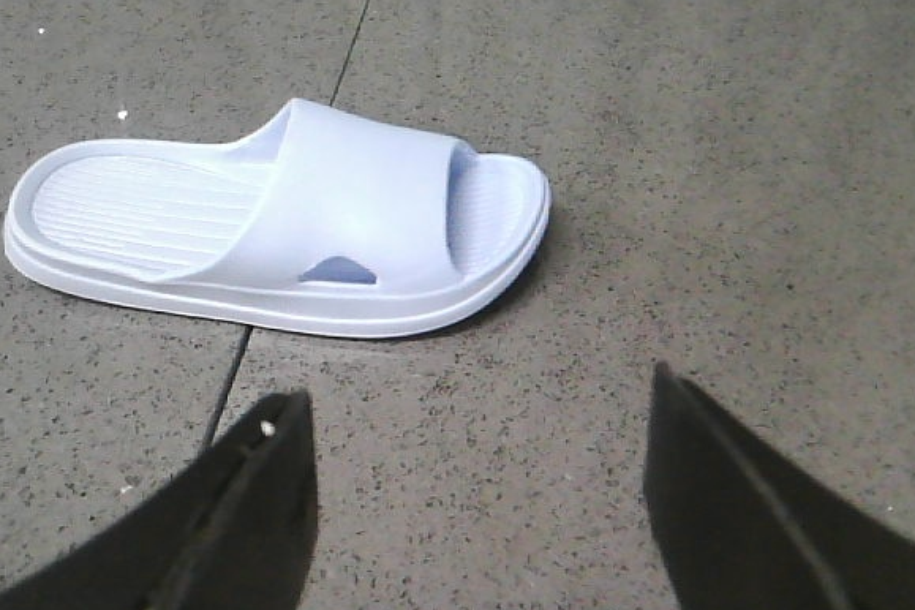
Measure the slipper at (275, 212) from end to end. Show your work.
Actual size ≈ 22.8 cm
Opposite edges: (25, 174), (533, 251)
Apparent size = √((533 − 25)² + (251 − 174)²) = 514 px
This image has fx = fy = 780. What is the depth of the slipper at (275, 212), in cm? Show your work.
Distance = focal length × actual size / apparent size = 780 × 22.8 / 514 = 34.6 cm
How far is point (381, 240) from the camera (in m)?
0.317
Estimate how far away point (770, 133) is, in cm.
44.0
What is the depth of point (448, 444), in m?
0.296
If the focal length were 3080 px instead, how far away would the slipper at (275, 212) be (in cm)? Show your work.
Distance = focal length × actual size / apparent size = 3080 × 22.8 / 514 = 136.6 cm
